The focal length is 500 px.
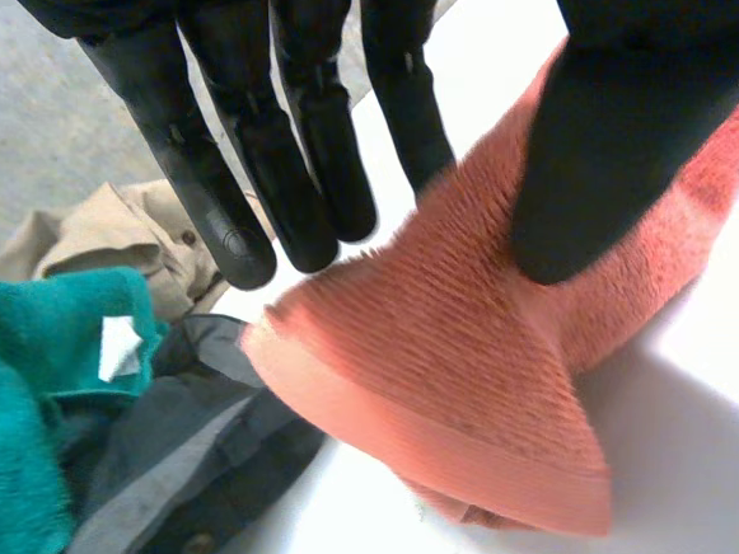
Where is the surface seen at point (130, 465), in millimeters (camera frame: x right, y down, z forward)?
(-112, 89, 234)

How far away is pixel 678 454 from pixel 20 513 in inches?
9.64

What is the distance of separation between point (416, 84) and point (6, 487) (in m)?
0.223

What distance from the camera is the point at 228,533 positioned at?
25.3cm

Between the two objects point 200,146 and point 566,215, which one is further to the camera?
point 200,146

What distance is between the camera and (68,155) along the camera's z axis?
61.6 centimetres

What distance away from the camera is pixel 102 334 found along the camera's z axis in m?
0.368

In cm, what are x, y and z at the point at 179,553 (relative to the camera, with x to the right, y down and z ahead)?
(-9.0, 13.2, 23.7)

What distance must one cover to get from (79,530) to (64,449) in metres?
0.109

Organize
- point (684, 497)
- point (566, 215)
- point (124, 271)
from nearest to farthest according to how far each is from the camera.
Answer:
1. point (566, 215)
2. point (684, 497)
3. point (124, 271)

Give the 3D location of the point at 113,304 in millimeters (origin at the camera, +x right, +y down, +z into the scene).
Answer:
(-194, 21, 383)

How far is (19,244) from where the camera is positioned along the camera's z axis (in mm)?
480

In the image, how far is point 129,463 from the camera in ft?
0.782

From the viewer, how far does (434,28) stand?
2.251 ft

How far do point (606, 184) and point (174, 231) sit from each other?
1.794ft

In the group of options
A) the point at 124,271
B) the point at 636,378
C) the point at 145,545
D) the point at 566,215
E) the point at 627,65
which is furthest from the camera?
the point at 124,271

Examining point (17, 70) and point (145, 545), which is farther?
point (17, 70)

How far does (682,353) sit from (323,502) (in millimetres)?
174

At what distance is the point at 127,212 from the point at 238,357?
220mm

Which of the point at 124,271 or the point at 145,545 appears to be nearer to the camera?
the point at 145,545

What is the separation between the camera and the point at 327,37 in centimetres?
12.9

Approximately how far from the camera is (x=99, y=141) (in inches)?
24.47

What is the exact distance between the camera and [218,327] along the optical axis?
15.28 inches
